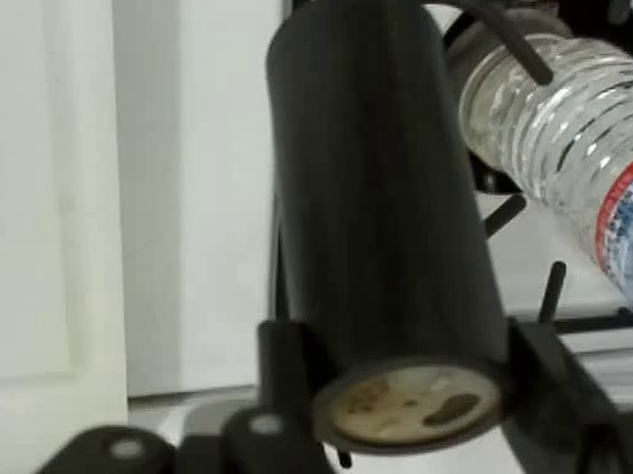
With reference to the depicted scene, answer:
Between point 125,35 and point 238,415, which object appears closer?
point 238,415

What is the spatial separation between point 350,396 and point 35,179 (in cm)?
18.5

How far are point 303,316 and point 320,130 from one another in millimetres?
36

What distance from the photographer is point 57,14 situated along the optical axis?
0.921ft

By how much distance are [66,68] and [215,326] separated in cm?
14.8

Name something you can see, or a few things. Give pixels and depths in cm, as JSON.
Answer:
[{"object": "bottle", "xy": [383, 169], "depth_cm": 16.9}]

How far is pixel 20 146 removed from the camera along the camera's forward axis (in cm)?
29.9

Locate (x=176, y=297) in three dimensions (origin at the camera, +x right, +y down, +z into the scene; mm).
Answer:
(-60, 26, 388)

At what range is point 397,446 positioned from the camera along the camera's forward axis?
171 millimetres

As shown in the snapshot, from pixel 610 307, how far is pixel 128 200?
249 mm

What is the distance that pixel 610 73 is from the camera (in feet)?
1.162

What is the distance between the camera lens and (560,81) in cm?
35.9

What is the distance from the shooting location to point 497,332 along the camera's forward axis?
162 mm

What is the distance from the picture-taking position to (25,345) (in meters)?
0.340

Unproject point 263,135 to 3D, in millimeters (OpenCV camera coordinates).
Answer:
(-21, -40, 364)

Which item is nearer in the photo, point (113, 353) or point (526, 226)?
point (113, 353)

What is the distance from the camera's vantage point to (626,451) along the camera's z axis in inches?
4.78

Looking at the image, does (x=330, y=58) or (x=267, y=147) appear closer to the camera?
(x=330, y=58)
